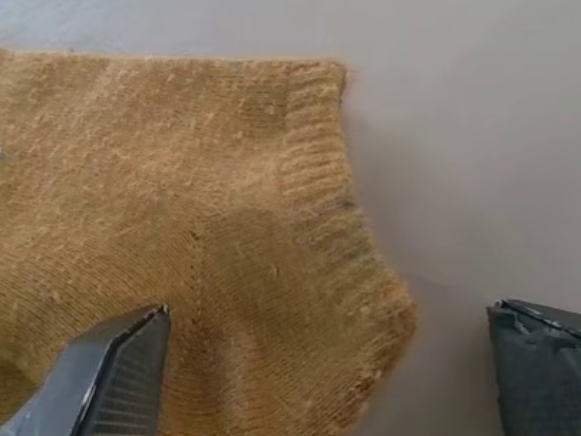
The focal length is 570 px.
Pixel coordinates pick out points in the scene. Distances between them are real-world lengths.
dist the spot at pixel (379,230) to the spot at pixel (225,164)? 3.4 cm
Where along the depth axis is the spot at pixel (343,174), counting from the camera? 11.1 cm
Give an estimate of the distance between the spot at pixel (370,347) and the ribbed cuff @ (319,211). 2.7 cm
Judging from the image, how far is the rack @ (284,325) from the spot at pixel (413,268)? The camera can't see the rack from here.
